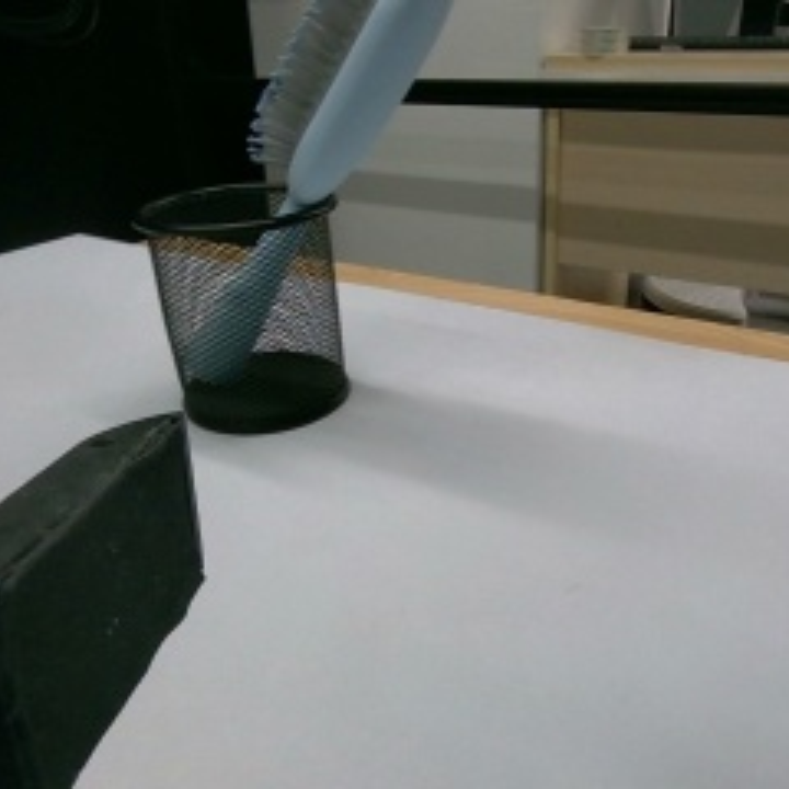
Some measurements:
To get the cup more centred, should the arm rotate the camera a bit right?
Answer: no
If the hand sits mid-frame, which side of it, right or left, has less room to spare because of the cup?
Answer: left
